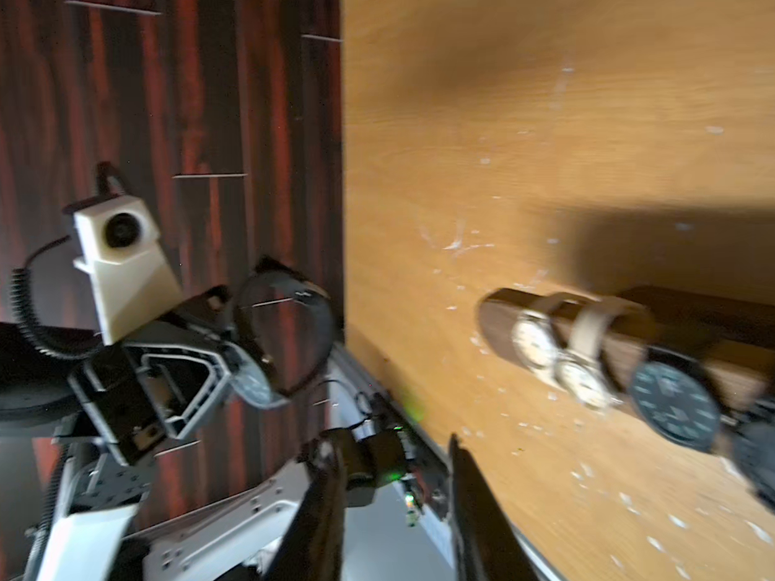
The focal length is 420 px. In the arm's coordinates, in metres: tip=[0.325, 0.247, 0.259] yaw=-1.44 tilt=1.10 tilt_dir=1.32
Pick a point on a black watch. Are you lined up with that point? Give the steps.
Black watch: pixel (673, 393)
Where the gripper would land if it went straight down: (747, 338)
Gap right in the image ≈ -0.019 m
Gap up in the image ≈ -0.027 m
Image right, in the arm's axes = (cos(yaw), sin(yaw)) = (cos(-1.44), sin(-1.44)) = (0.130, -0.991)
Image up, in the arm's axes = (-sin(yaw), cos(yaw)) = (0.991, 0.130)
Move = gap right × image right + gap up × image up = -0.019 × (0.130, -0.991) + (-0.027) × (0.991, 0.130) = (-0.029, 0.015) m
New position = tip + move = (0.325, 0.247) + (-0.029, 0.015) = (0.296, 0.262) m
Length of the move = √((-0.029)² + 0.015²) = 0.033 m
Lined up (within 0.02 m)? 0.033 ≥ 0.02, so no
